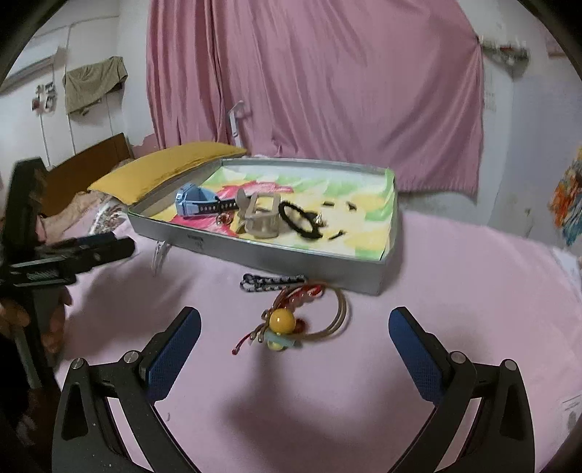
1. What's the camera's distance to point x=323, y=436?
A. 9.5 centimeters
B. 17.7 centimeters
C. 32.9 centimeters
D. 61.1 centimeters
A. 9.5 centimeters
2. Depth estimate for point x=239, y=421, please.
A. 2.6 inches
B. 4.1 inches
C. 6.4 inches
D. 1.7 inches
B. 4.1 inches
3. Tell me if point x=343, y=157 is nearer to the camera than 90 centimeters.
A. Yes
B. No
B. No
